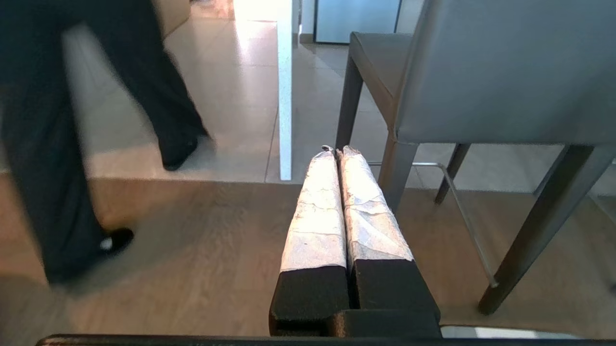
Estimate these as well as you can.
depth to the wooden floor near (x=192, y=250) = 92.1 centimeters
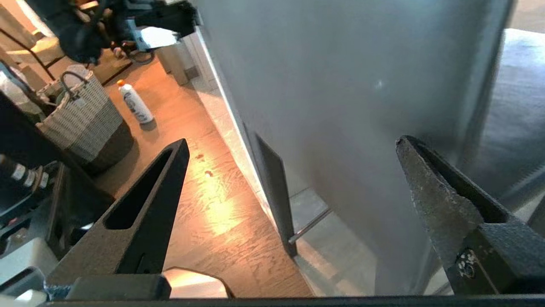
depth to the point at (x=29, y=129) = 96.3 centimeters
